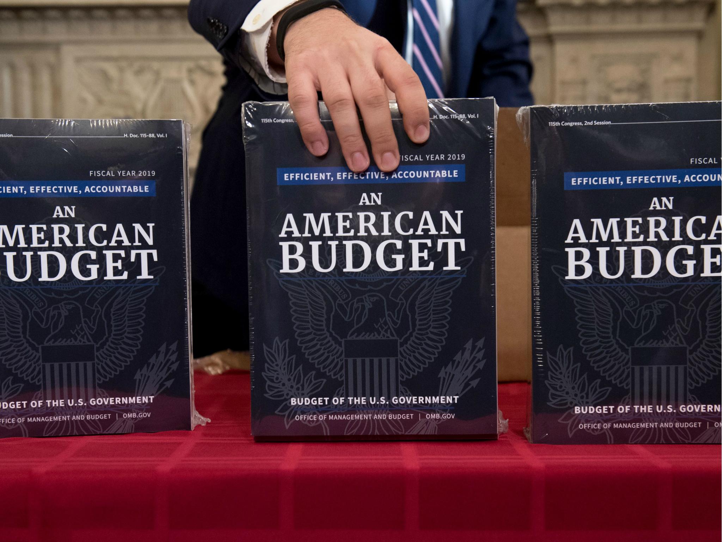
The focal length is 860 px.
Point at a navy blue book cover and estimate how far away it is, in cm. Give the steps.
Pixel: (373, 280)
Endpoints: (373, 437), (393, 104)
Span in pixels = √((393 - 373)² + (437 - 104)²) = 334 px
True span ≈ 27.5 cm
Distance from the camera = focal length · true span / span in pixels = 860 · 27.5 / 334 = 70.8 cm
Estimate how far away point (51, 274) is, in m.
0.728
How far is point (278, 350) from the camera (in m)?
0.716
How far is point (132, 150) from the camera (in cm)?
72.7
